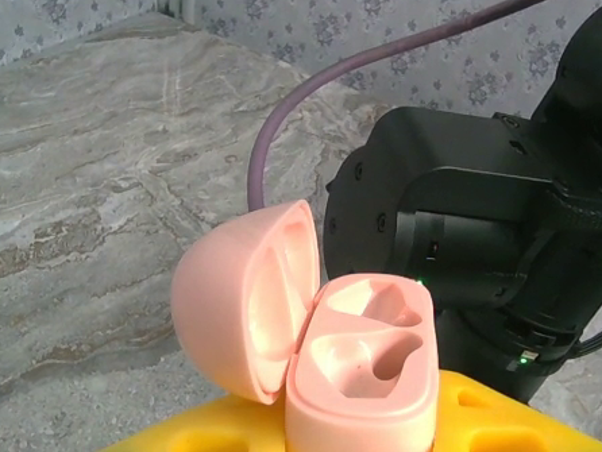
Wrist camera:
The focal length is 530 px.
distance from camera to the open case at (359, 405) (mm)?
Roughly 63 mm.

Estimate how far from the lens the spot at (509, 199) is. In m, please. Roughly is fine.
Roughly 0.16 m.

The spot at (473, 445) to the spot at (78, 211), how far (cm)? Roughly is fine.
Roughly 42 cm.

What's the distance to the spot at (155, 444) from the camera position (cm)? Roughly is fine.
Roughly 7 cm.

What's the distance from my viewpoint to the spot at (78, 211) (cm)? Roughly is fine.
Roughly 44 cm.

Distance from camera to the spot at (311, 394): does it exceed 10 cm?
No.

